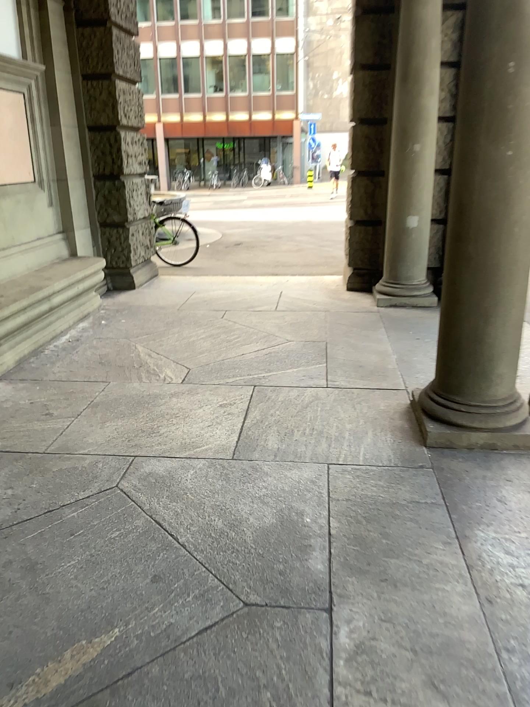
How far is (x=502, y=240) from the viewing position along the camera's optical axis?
2758 millimetres

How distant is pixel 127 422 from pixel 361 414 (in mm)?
1370

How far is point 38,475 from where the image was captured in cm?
285

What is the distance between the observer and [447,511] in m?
2.53

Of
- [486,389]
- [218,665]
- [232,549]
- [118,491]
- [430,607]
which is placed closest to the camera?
[218,665]

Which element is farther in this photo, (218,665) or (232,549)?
(232,549)

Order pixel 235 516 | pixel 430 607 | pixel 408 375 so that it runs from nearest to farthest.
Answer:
pixel 430 607 → pixel 235 516 → pixel 408 375

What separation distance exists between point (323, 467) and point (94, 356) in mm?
2330

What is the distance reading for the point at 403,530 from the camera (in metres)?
2.40

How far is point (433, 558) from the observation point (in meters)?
2.23

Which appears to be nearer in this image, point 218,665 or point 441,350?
point 218,665

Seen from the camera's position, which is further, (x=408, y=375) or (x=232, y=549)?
(x=408, y=375)

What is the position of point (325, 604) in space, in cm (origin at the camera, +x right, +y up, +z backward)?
(21, -89, -201)

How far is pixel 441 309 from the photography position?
3117 millimetres

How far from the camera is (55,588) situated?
6.91 ft

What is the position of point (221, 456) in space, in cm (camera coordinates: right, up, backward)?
(-22, -57, -302)

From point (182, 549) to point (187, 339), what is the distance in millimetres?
2713

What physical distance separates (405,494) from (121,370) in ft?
7.70

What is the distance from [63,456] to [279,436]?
3.71 ft

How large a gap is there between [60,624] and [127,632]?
0.75 feet

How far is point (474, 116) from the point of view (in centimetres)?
273

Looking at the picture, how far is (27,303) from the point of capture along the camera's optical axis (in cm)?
447

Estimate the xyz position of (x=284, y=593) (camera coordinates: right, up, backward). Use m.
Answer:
(0.07, -0.87, -2.06)
